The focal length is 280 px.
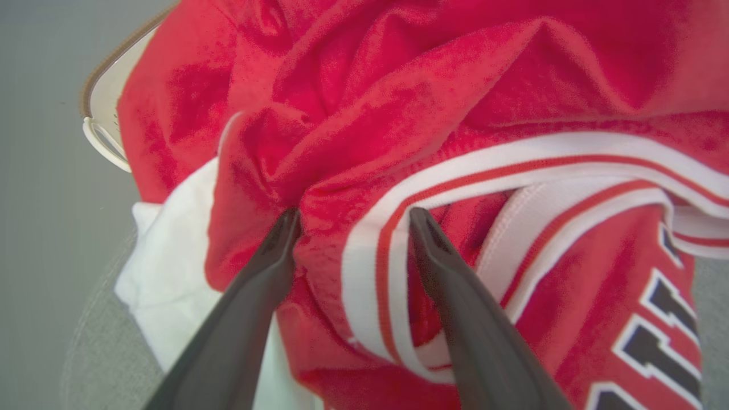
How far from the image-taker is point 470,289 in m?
0.067

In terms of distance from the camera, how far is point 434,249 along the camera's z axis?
3.16 inches

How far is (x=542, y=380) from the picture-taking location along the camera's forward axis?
1.96 inches

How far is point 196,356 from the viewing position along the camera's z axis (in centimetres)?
5.5

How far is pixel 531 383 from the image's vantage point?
4.9cm

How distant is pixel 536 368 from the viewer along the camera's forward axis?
0.052 meters

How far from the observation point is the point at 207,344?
0.057 metres

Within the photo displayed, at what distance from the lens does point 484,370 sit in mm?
54

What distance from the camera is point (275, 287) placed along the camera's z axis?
7.5cm
